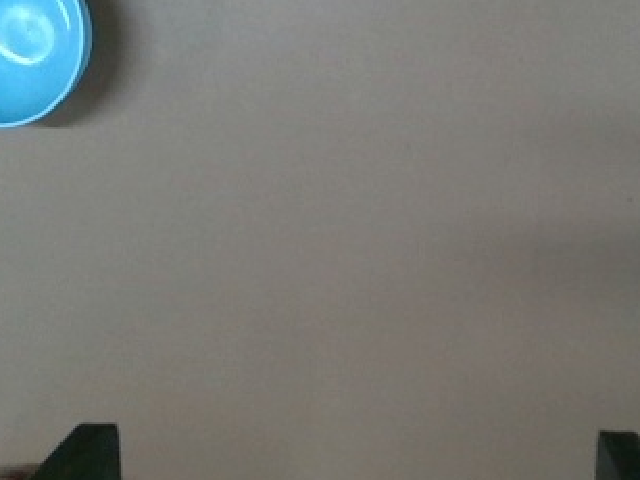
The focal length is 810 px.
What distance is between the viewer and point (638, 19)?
21.92 inches

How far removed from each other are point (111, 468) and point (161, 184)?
19.39 inches

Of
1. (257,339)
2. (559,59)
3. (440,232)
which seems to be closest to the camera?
(559,59)

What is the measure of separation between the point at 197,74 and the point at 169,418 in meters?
0.277

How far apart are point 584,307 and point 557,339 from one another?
0.107ft

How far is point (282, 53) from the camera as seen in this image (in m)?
0.599

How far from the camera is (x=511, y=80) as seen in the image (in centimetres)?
58.0

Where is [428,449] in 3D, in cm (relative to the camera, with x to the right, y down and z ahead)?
(8.8, 16.7, 65.9)

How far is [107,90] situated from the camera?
24.57 inches

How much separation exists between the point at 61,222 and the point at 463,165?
0.315 meters

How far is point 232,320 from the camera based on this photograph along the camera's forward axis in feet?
2.148

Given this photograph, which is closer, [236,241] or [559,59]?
[559,59]

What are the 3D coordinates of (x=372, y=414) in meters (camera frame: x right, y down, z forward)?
(0.043, 0.138, 0.658)

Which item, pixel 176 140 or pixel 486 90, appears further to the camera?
pixel 176 140

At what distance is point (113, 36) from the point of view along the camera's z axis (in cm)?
61.3

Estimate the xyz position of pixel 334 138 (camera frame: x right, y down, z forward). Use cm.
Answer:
(1.2, -7.7, 60.9)

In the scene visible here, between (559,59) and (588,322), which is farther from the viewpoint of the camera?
(588,322)

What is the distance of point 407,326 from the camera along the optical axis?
2.089ft

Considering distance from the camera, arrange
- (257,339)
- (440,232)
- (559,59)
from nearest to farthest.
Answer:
(559,59) → (440,232) → (257,339)

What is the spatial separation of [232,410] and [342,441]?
0.302 feet

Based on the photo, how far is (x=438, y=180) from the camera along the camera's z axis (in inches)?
23.85

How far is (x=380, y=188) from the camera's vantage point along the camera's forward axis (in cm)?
61.3

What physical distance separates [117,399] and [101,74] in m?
0.260
